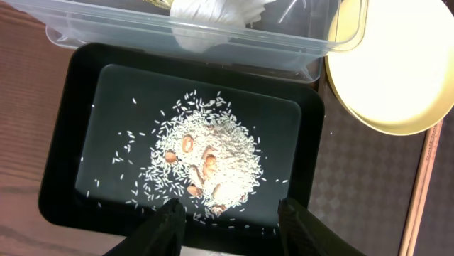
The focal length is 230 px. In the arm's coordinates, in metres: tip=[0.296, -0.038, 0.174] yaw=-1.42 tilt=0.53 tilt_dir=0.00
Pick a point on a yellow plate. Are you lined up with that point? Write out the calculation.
Yellow plate: at (391, 77)
Where the gripper would land: (214, 166)
Gap right in the picture ≈ 0.224 m
Gap up in the picture ≈ 0.114 m
Picture right, in the arm's axes = (cos(yaw), sin(yaw)) = (cos(-1.42), sin(-1.42)) = (0.150, -0.989)
Picture up, in the arm's axes = (-sin(yaw), cos(yaw)) = (0.989, 0.150)
Move = gap right × picture right + gap up × picture up = 0.224 × (0.150, -0.989) + 0.114 × (0.989, 0.150) = (0.146, -0.204) m
New position = tip + move = (0.296, -0.038) + (0.146, -0.204) = (0.442, -0.242) m
Distance to move = √(0.146² + (-0.204)²) = 0.251 m
Lined up (within 0.02 m)? 0.251 ≥ 0.02, so no
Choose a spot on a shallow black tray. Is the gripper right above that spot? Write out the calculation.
Shallow black tray: at (68, 210)
Where the gripper would land: (214, 166)
Gap right in the picture ≈ -0.159 m
Gap up in the picture ≈ -0.047 m
Picture right, in the arm's axes = (cos(yaw), sin(yaw)) = (cos(-1.42), sin(-1.42)) = (0.150, -0.989)
Picture up, in the arm's axes = (-sin(yaw), cos(yaw)) = (0.989, 0.150)
Move = gap right × picture right + gap up × picture up = -0.159 × (0.150, -0.989) + (-0.047) × (0.989, 0.150) = (-0.070, 0.150) m
New position = tip + move = (0.296, -0.038) + (-0.070, 0.150) = (0.226, 0.112) m
Distance to move = √((-0.070)² + 0.150²) = 0.166 m
Lined up (within 0.02 m)? 0.166 ≥ 0.02, so no
